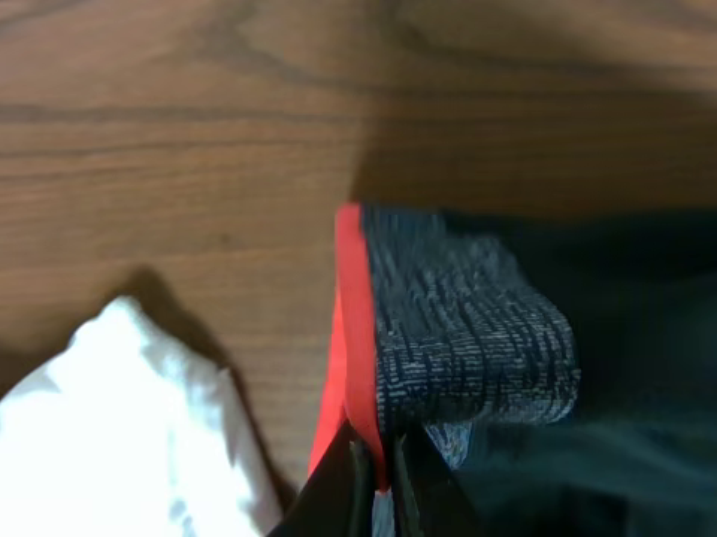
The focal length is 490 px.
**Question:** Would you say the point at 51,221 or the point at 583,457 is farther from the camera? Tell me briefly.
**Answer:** The point at 51,221, it's more distant.

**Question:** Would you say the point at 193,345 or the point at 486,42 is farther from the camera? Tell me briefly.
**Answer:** The point at 193,345, it's more distant.

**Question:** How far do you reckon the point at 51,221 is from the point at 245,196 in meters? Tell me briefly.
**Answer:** About 0.118 m, straight-line.

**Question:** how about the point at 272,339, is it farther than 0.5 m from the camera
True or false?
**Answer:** False

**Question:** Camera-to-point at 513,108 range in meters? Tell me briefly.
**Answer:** 0.233 m, roughly.

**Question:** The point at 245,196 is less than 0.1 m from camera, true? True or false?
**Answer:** False

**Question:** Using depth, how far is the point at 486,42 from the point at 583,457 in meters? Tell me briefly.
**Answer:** Approximately 0.201 m.

